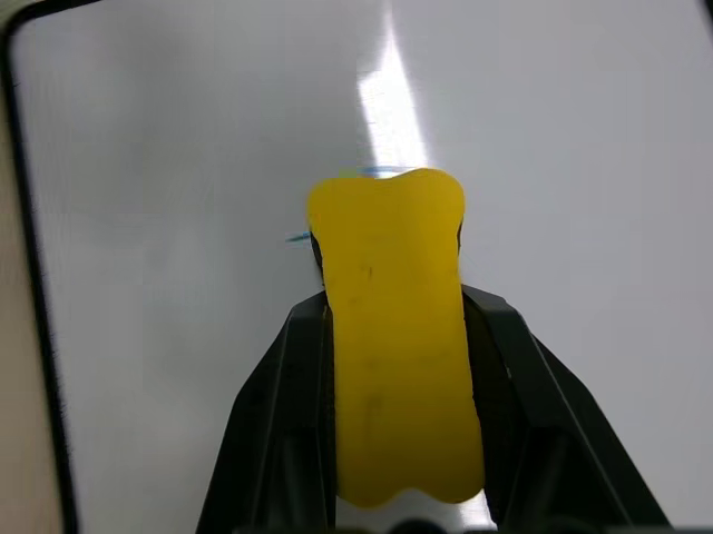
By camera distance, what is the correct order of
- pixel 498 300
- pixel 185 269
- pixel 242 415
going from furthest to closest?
pixel 185 269, pixel 498 300, pixel 242 415

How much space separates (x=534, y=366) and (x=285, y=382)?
0.038 meters

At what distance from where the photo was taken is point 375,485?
7.1cm

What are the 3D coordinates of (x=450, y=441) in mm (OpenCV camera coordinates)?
(16, 29, 73)

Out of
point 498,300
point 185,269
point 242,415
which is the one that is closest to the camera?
point 242,415

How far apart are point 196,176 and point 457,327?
0.083 m

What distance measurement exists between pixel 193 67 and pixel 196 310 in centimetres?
7.0

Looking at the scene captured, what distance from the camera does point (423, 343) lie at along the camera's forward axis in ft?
0.258

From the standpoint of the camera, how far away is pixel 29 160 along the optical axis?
0.403ft

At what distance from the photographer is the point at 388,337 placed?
0.079 meters

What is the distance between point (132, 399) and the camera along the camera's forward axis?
0.379ft

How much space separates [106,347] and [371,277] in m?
0.079

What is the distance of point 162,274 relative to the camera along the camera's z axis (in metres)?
0.119

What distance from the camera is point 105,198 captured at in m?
0.122

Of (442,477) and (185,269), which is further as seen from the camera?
(185,269)

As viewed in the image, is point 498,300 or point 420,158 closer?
point 498,300

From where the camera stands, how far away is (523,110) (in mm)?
123

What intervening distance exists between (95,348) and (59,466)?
3.2 centimetres

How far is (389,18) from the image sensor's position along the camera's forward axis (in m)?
0.127

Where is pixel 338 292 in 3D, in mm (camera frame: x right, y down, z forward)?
(-2, 5, 83)

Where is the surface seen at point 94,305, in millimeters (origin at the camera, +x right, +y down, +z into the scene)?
(-70, 11, 118)

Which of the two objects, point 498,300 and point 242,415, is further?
point 498,300

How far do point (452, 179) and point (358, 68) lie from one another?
0.178 feet
